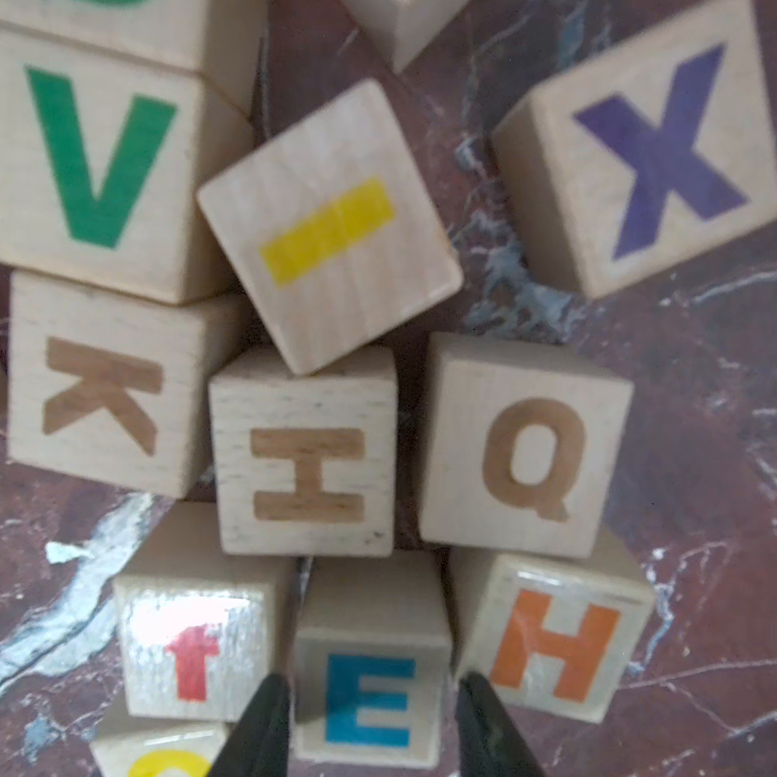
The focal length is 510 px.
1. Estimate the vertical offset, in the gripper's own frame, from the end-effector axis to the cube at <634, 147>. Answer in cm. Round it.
Up by 9 centimeters
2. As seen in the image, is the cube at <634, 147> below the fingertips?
No
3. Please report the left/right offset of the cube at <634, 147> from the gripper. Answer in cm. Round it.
Right by 4 centimeters
